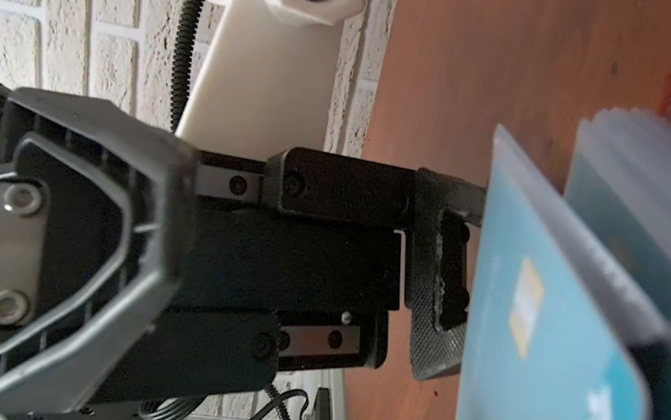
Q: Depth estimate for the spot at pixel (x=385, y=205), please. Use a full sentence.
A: From where the picture was taken, the spot at pixel (x=385, y=205) is about 180 millimetres away.
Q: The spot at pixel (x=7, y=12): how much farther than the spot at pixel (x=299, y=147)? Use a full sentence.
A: Subtracting the depth of the spot at pixel (x=299, y=147) from that of the spot at pixel (x=7, y=12) gives 402 millimetres.
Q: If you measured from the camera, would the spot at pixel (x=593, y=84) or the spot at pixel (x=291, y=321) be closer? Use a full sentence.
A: Between the spot at pixel (x=291, y=321) and the spot at pixel (x=593, y=84), the nearer to the camera turns out to be the spot at pixel (x=593, y=84).
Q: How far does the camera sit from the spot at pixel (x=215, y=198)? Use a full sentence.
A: The camera sees the spot at pixel (x=215, y=198) at a depth of 162 millimetres.
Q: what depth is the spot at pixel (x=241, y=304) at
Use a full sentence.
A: The camera sees the spot at pixel (x=241, y=304) at a depth of 162 millimetres.
